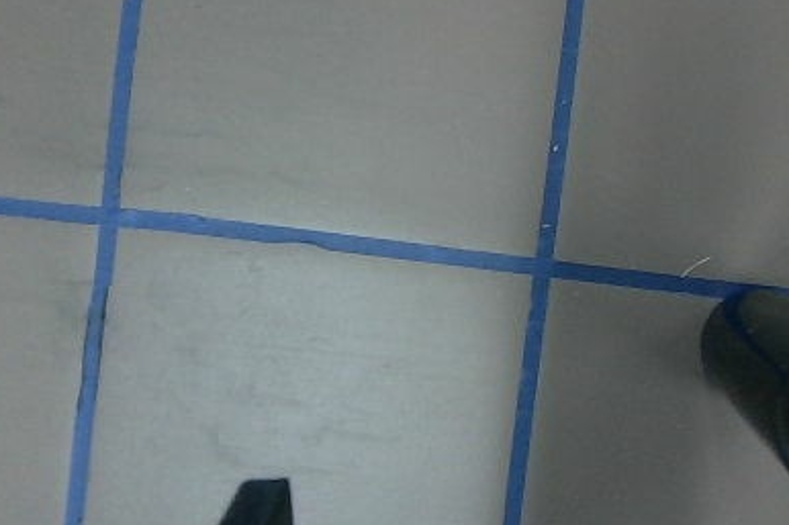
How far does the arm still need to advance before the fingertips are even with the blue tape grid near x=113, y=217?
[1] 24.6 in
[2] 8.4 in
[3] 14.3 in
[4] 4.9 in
3
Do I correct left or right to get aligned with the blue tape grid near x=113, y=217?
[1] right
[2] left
2
